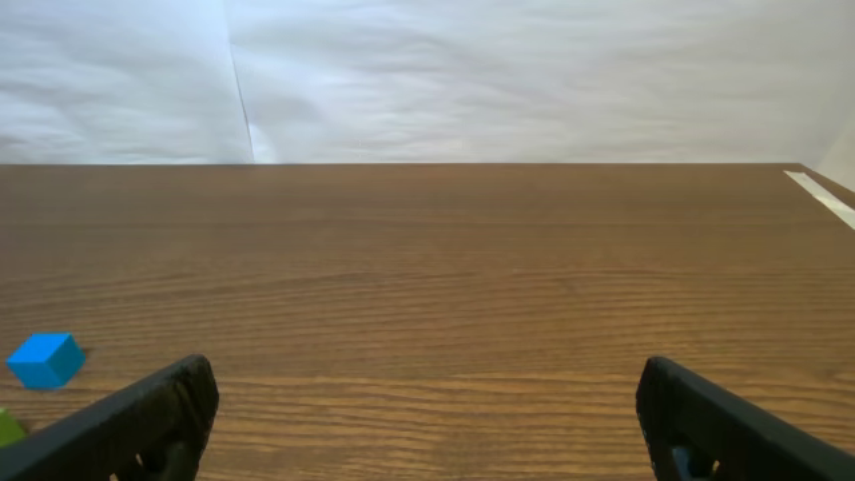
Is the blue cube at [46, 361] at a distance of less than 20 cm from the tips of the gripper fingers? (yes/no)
no
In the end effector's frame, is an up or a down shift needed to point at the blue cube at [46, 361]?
down
